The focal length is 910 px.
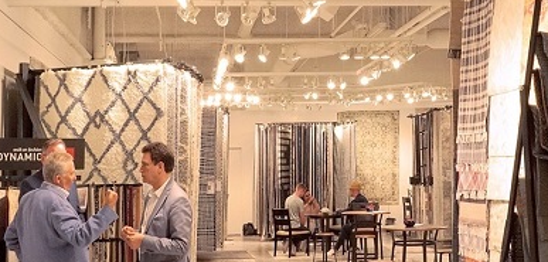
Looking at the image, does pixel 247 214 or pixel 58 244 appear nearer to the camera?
pixel 58 244

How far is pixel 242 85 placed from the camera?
19.2m

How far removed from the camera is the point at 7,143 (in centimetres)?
696

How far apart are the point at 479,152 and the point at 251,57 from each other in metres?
13.5

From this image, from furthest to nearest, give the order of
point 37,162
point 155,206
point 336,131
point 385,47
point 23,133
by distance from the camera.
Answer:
point 336,131, point 385,47, point 23,133, point 37,162, point 155,206

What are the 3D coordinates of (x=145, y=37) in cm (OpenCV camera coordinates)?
(-218, -158, 1556)

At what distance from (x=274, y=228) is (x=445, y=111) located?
13.6 feet

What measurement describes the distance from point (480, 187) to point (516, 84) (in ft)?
2.82

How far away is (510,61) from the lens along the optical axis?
514cm

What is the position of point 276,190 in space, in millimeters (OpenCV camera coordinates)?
(62, 1259, 19148)

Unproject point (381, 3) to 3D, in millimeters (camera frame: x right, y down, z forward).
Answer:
(1234, -1457, 10400)

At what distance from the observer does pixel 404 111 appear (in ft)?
68.5

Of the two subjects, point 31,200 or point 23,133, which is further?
point 23,133

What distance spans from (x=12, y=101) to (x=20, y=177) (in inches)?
74.8

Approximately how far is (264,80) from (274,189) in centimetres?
235

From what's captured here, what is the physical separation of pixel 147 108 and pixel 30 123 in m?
1.44

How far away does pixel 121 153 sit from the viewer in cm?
819

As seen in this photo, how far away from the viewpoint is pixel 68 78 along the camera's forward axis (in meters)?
8.27

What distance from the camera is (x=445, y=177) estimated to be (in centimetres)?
1683

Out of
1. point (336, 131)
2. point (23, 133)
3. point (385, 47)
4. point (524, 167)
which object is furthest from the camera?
point (336, 131)

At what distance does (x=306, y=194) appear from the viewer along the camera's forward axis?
17.5m

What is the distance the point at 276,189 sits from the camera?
19149 mm

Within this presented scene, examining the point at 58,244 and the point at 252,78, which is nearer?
the point at 58,244
